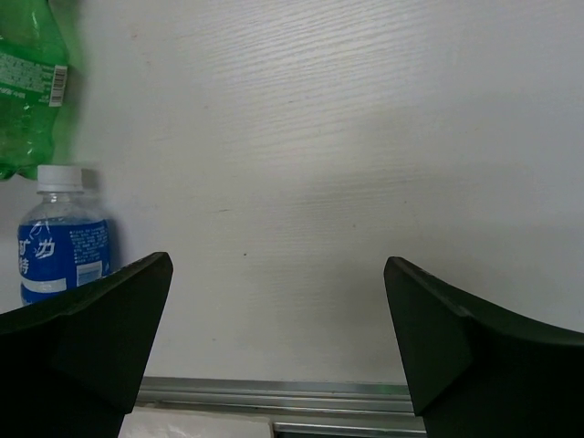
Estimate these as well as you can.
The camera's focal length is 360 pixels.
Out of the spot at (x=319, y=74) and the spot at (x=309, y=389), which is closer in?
The spot at (x=319, y=74).

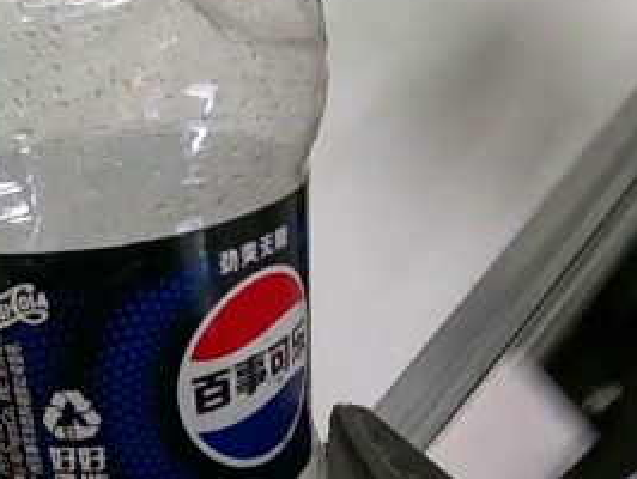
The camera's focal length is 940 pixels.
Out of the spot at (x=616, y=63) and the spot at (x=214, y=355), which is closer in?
The spot at (x=214, y=355).

